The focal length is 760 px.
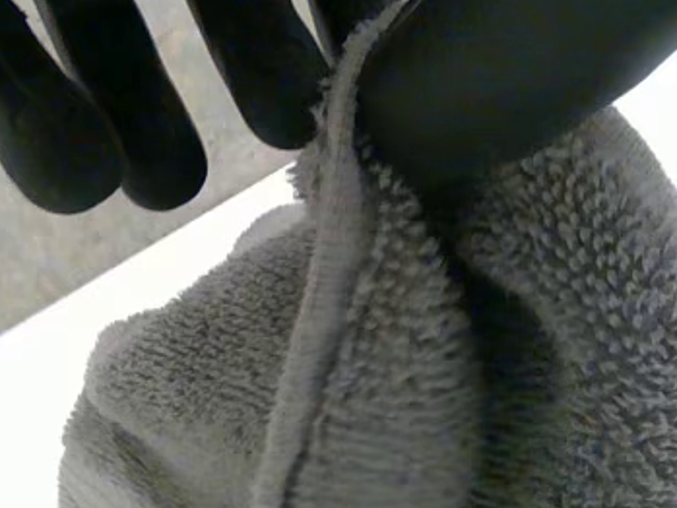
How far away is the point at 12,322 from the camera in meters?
0.61

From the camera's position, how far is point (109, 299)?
0.57 m

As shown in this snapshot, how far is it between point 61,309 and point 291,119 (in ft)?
1.66

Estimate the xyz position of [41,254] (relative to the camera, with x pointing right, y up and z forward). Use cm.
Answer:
(-24.1, -0.1, 60.5)

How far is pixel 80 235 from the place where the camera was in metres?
0.61

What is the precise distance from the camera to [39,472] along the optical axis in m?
0.41

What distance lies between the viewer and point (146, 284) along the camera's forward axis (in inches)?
22.37

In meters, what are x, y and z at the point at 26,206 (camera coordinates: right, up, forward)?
(-0.248, 0.038, 0.587)

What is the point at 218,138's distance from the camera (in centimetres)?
62.4

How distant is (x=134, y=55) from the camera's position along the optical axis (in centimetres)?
14.4

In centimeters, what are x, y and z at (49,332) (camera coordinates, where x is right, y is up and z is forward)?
(-22.1, -6.0, 57.3)

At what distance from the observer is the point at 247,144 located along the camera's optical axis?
0.63 m

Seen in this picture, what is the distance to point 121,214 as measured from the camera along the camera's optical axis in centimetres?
61.6
